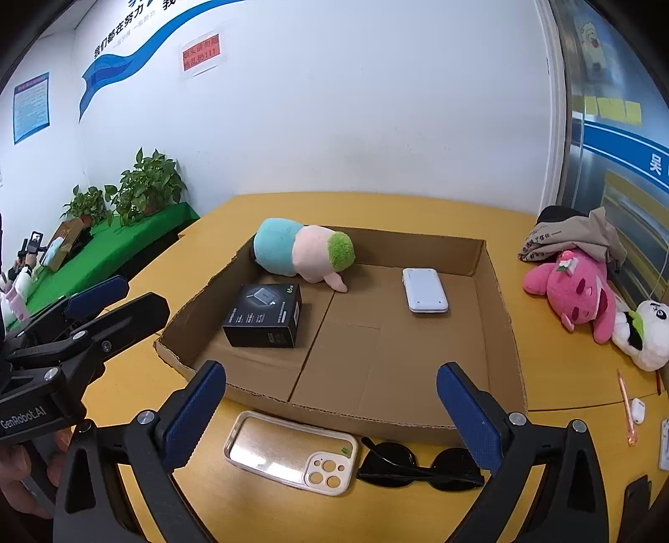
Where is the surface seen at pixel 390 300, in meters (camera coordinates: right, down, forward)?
(0.101, 0.020, 0.423)

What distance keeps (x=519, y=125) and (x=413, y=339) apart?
0.854 m

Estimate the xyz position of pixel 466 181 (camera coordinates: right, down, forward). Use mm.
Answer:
(485, -384, 769)

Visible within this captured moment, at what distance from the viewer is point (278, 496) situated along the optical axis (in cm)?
20.2

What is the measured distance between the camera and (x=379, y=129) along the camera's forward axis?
75.1cm

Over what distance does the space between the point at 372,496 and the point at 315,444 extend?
0.089 metres

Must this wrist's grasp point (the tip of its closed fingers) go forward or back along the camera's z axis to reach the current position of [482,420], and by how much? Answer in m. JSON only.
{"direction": "back", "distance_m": 0.063}

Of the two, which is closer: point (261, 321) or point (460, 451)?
point (460, 451)

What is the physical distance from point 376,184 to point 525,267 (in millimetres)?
606

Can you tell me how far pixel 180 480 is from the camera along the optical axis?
0.205m

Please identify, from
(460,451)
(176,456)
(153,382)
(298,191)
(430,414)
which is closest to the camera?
(176,456)

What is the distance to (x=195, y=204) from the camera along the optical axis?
1168mm

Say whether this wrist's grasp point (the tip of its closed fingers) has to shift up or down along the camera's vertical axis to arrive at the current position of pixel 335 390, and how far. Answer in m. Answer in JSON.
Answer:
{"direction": "down", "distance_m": 0.089}

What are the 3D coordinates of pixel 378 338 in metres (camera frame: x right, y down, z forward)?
(0.070, 0.071, 0.361)

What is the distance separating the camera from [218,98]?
787mm

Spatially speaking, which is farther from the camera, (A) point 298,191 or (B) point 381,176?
(A) point 298,191

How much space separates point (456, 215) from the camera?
71.4 centimetres

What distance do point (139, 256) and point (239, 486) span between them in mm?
1153

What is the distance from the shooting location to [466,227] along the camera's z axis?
2.116ft

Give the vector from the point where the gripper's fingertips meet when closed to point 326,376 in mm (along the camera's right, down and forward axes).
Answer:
(-6, 76, 190)

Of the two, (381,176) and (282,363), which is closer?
(282,363)

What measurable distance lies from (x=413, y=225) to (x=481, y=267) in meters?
0.295

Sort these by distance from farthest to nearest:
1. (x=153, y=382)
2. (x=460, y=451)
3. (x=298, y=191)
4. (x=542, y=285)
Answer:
1. (x=298, y=191)
2. (x=542, y=285)
3. (x=153, y=382)
4. (x=460, y=451)

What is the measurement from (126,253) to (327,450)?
1139 millimetres

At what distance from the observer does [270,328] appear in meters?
0.334

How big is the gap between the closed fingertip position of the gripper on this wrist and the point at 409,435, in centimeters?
15.4

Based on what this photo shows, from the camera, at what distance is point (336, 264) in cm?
41.9
